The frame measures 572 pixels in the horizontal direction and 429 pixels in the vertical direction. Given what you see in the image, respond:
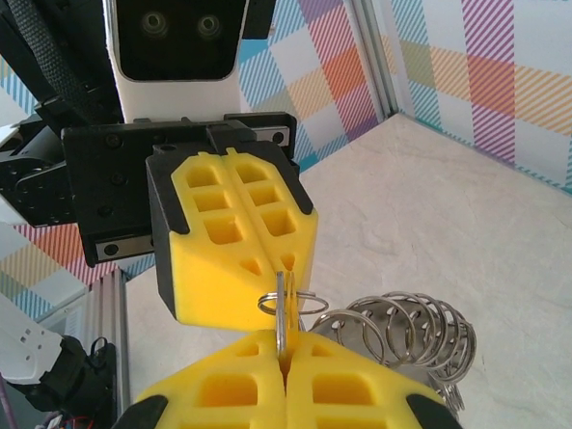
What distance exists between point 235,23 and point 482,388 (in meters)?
0.444

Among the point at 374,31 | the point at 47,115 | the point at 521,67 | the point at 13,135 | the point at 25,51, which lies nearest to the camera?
the point at 25,51

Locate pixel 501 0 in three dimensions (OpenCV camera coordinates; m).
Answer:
(0.276, -0.274, 0.484)

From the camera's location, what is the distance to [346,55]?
0.806 metres

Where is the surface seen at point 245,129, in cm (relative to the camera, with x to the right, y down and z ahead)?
(-1.6, -3.4, 15.3)

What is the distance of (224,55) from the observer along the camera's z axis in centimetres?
14.4

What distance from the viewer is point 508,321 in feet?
1.477

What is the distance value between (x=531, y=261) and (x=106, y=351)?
671 millimetres

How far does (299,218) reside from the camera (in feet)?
0.414

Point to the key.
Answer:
(281,314)

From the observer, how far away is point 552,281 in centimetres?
46.3

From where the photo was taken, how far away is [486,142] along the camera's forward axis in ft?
2.184

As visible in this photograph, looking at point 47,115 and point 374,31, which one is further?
point 374,31

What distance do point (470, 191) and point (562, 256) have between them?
0.168m

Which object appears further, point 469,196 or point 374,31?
point 374,31

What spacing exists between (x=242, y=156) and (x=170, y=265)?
4.9 centimetres

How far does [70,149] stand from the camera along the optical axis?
13.3 cm

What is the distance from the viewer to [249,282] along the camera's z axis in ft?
0.340
